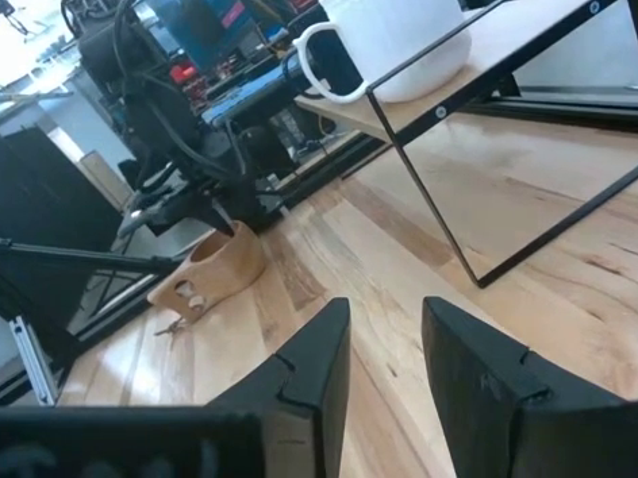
Relative to the hand, does the white mug fall on the left or right? Reply in plain English. Answer: The white mug? right.
What's the image-vertical offset of the white mug from the gripper's line in the wrist camera? Round it. Reply in plain English. Answer: Estimate: 9 cm up.
For this image, determine the depth of the white mug. Round it. Reply in plain English. Answer: Maybe 29 cm.
